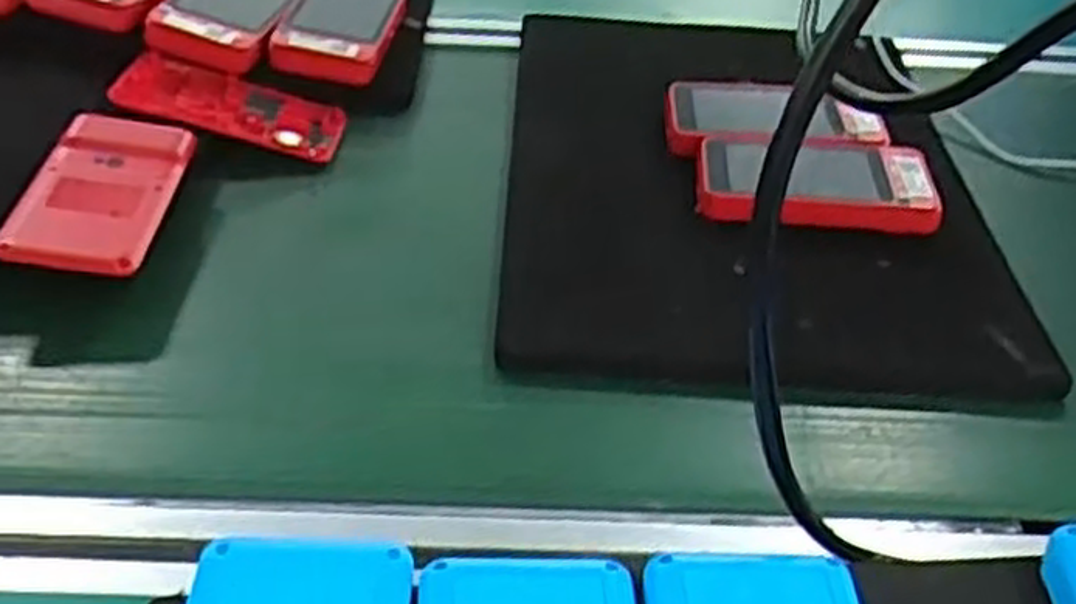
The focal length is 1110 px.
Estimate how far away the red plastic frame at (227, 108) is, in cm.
61.9
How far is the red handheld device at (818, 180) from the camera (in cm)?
58.3
